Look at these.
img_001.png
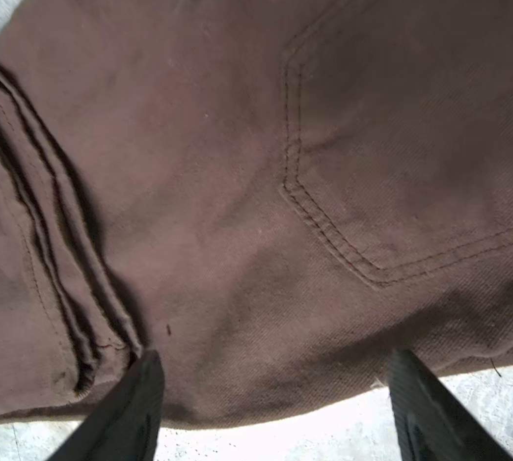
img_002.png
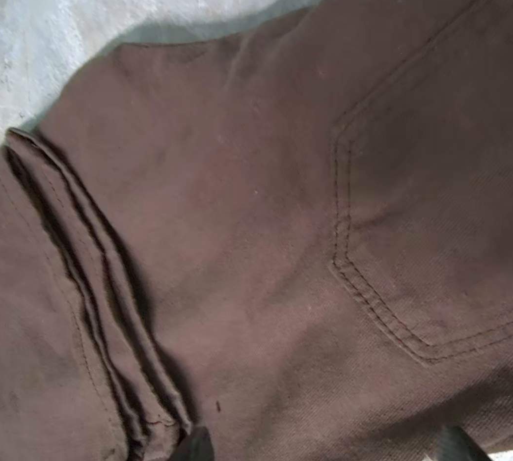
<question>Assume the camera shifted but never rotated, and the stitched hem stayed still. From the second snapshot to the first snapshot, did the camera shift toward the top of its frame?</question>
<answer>no</answer>
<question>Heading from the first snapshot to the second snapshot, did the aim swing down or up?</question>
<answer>up</answer>
